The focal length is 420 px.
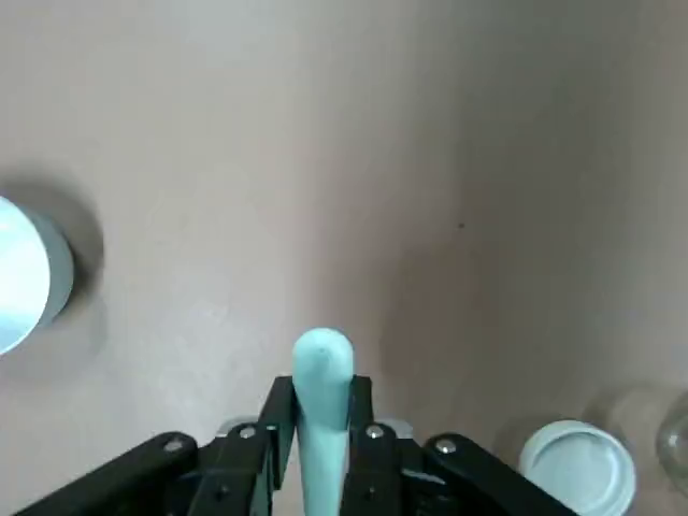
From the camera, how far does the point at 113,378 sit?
13.06 inches

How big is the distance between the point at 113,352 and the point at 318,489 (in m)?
0.248

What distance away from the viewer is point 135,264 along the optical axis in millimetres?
326

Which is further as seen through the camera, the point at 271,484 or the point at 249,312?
the point at 249,312

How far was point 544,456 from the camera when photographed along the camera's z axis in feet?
1.083

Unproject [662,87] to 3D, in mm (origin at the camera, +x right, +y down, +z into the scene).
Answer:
(244, -136, 318)

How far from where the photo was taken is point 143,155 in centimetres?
32.0

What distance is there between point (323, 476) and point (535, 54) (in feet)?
1.075

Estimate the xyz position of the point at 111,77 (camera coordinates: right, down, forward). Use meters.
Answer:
(-0.180, -0.143, 0.317)

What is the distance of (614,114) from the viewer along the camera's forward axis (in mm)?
320

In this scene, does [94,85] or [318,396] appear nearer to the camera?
[318,396]

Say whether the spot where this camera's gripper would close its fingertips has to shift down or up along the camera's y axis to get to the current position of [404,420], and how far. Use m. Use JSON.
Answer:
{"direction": "down", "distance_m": 0.076}

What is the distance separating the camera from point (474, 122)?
32.0 centimetres

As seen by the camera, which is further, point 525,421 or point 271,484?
point 525,421

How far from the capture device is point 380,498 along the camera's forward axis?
0.252 ft

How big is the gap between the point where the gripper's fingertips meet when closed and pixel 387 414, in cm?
19.6

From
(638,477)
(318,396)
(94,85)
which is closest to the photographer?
(318,396)

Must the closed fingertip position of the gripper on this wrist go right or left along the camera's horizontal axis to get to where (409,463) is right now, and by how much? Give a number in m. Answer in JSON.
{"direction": "right", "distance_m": 0.024}

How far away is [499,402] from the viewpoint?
0.334m

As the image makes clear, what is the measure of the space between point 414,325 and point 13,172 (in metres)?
0.334

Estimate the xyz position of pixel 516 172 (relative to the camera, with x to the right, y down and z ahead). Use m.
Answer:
(0.132, -0.071, 0.322)

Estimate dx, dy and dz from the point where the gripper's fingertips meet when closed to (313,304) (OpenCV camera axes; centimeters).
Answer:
(-1.7, -1.9, 17.2)

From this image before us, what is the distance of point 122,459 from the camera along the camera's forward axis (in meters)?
0.098

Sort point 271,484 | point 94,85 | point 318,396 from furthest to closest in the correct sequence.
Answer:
point 94,85 > point 318,396 > point 271,484

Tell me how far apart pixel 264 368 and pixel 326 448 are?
7.52 inches

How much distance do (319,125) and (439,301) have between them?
16.5 centimetres

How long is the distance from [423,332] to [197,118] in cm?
24.1
